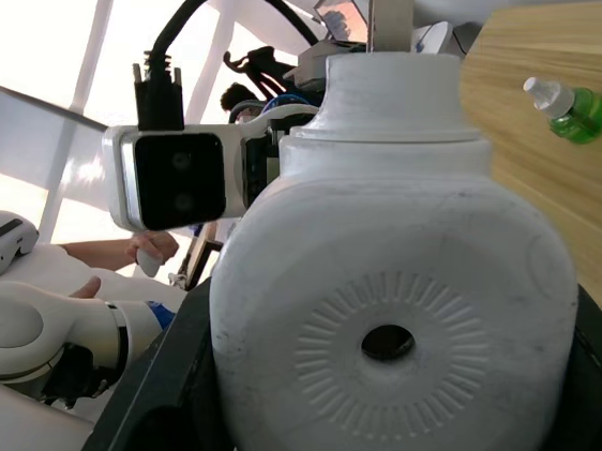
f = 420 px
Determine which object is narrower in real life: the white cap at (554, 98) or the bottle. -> The white cap
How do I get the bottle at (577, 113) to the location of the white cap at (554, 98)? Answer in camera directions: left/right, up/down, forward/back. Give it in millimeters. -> 25 mm to the left, 9 mm up, 11 mm back
